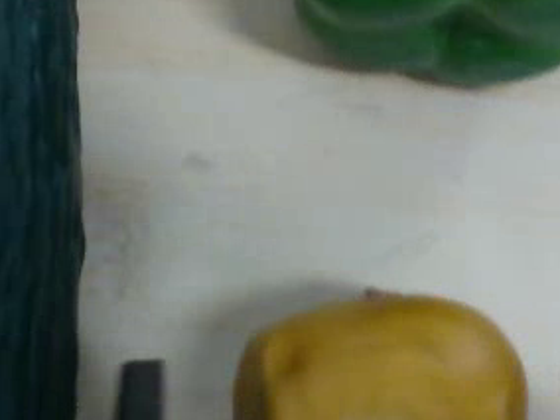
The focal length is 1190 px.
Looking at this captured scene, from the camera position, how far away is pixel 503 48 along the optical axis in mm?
239

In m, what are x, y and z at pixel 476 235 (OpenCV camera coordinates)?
(0.040, 0.005, 0.249)

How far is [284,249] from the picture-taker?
244 mm

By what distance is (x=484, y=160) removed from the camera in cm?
25.3

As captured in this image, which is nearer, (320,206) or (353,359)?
(353,359)

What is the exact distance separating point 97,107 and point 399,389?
0.091 m

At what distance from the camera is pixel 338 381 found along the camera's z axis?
19.9 cm

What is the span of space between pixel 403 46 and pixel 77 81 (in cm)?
6.4

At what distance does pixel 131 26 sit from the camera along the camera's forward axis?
0.251 metres

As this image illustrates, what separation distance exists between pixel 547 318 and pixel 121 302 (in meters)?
0.086

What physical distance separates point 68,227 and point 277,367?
53 millimetres

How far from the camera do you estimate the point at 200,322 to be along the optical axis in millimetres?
240

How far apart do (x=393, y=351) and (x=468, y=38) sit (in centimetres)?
7.1

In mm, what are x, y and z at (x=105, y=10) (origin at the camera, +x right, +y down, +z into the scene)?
(-37, -42, 251)

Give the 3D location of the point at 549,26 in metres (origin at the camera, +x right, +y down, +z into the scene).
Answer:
(0.049, -0.034, 0.227)

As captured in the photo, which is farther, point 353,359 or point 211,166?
point 211,166

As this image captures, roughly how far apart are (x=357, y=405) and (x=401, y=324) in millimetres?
17

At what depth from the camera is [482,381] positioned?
7.90 inches

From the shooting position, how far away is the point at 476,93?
25.6cm

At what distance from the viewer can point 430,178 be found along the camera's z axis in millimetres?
251

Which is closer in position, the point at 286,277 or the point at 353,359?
the point at 353,359
